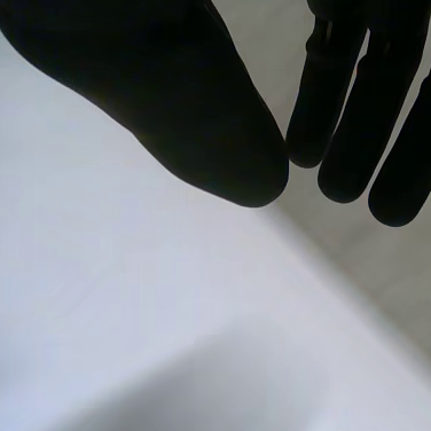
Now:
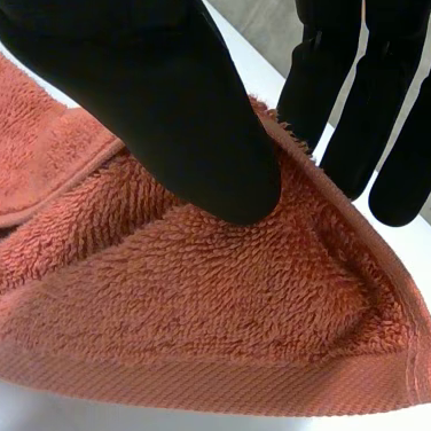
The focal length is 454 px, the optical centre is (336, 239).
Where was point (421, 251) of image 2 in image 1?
[425, 425]
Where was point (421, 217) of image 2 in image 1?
[420, 373]
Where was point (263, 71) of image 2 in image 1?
[244, 213]
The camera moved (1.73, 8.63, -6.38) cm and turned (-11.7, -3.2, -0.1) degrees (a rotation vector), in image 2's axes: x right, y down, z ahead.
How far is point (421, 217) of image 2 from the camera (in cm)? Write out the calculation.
Same point in image 1: (420, 373)
Lens distortion: small
Corrected for the turn = (420, 373) rotated by (11.7, 3.2, 0.1) degrees = (443, 278)
Disparity in y = 278 - 217 = 61 px
Pixels from centre = 278 - 239 = 39 px
Depth = (focal length × move down - pixels from centre × move ahead) / disparity = (454 × 8.63 - 39 × (-6.38)) / 61 = (3918.02 - (-248.82)) / 61 = 4166.84 / 61 = 68.3 cm
